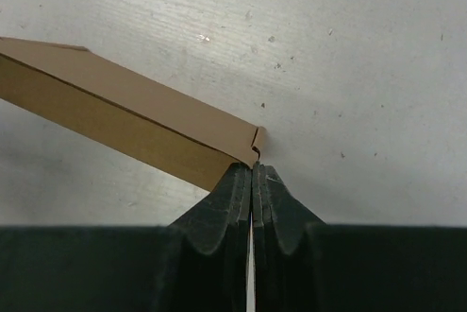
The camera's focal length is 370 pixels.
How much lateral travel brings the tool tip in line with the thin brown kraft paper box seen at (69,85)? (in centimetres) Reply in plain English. 7.7 cm left, approximately.
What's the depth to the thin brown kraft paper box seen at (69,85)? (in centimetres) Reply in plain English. 16.1 cm from the camera.
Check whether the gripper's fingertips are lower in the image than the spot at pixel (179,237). No.
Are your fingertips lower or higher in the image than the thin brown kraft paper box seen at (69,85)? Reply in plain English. In the image, the fingertips appear lower than the thin brown kraft paper box seen at (69,85).
